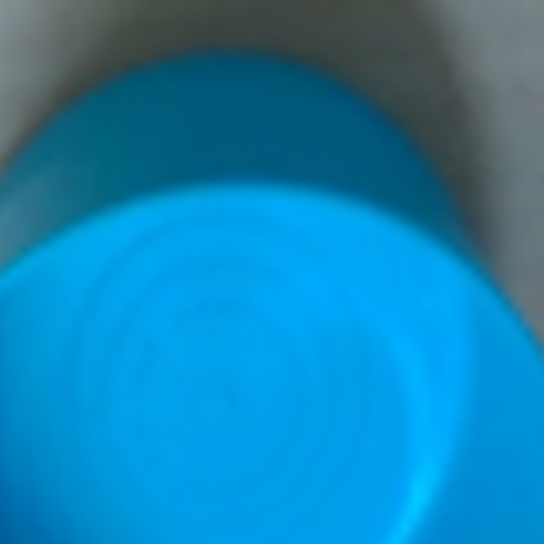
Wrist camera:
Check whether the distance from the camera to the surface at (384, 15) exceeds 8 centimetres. Yes.
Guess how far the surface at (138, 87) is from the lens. 18.7 centimetres.
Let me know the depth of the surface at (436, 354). 21.8 centimetres.
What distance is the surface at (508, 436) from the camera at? 20.6 centimetres.
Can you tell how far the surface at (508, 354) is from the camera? 20.0 centimetres.
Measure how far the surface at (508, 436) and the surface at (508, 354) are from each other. 1.2 centimetres.
